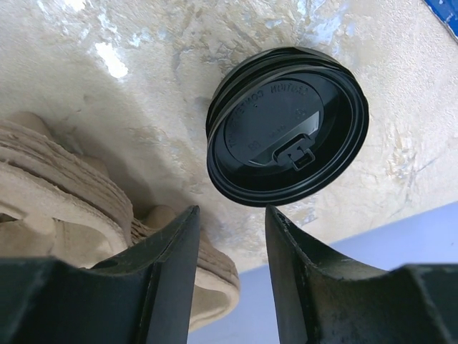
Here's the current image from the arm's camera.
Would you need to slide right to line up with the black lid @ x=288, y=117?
Yes
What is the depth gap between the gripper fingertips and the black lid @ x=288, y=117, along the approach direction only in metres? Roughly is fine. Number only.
0.04
